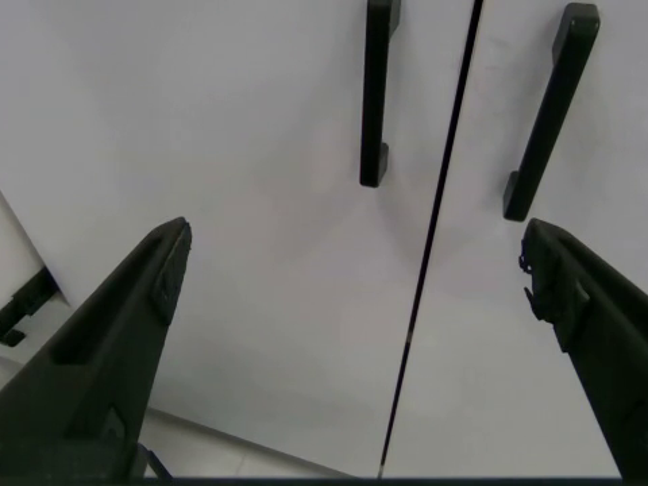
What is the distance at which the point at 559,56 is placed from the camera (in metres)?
0.182

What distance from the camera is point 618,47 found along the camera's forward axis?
190mm

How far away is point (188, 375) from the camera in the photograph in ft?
1.846

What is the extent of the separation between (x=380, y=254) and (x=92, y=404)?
0.256m

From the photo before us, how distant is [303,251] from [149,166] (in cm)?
13.2

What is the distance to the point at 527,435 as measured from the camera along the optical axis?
40.6cm

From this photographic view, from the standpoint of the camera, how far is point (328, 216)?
307 millimetres

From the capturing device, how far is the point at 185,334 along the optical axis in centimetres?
48.8

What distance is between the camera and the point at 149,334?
9.6cm

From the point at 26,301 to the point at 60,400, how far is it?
504mm

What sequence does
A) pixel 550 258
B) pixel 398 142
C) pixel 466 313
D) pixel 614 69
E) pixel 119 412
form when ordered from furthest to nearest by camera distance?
1. pixel 466 313
2. pixel 398 142
3. pixel 614 69
4. pixel 550 258
5. pixel 119 412

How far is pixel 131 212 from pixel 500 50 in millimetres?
307

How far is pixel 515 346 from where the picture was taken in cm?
33.5

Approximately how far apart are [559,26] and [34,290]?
1.780ft

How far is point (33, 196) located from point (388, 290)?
1.106 ft

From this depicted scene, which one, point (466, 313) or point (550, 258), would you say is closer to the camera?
point (550, 258)

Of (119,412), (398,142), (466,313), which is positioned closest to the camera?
(119,412)

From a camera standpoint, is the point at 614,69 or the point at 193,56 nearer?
the point at 614,69

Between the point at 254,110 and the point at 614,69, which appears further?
the point at 254,110

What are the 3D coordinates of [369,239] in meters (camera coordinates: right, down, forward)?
(0.032, -0.002, 0.309)

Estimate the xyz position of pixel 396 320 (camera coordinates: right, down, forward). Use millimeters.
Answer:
(59, 64, 360)

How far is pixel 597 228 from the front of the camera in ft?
0.820

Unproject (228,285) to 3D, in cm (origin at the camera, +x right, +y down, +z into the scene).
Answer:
(-8.6, 3.9, 40.0)
